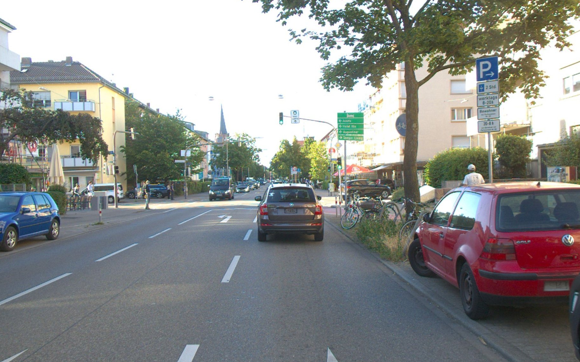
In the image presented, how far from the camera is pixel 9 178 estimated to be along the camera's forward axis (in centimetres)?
2352

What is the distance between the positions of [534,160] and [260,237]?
2049 centimetres

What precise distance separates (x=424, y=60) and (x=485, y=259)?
9549 mm

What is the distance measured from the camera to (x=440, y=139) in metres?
53.4

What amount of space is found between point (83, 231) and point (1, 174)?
8.13 meters

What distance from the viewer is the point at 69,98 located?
54.9 metres

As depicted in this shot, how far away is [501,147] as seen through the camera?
26.5 metres

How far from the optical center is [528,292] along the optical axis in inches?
199

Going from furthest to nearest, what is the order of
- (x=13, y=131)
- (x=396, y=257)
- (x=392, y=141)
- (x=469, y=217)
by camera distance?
(x=392, y=141) > (x=13, y=131) > (x=396, y=257) > (x=469, y=217)

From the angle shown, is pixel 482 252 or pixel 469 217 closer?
pixel 482 252

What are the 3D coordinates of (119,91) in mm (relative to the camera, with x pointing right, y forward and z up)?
(-20031, 60436, 10009)

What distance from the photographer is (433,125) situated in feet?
175

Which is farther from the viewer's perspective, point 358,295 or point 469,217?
point 358,295

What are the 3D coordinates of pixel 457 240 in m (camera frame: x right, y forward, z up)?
(2.02, 6.23, -0.69)

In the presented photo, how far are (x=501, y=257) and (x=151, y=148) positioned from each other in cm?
5676

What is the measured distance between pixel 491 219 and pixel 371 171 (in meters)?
56.1

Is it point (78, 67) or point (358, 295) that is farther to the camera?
point (78, 67)

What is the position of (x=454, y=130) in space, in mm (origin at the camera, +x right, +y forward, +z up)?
(17039, 53462, 5016)

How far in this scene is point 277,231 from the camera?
39.8ft

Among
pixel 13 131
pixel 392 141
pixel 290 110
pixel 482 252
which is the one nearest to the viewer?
pixel 482 252

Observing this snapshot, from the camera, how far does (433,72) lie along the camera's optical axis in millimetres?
11519

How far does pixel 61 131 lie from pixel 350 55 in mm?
19722

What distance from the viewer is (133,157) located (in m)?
60.1
